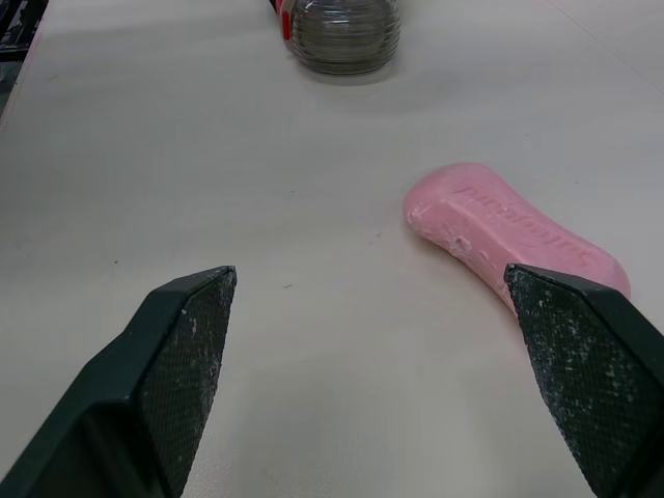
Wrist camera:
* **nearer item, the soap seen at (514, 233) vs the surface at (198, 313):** The surface at (198, 313)
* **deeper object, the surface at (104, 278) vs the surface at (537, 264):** The surface at (104, 278)
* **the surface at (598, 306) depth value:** 7 cm
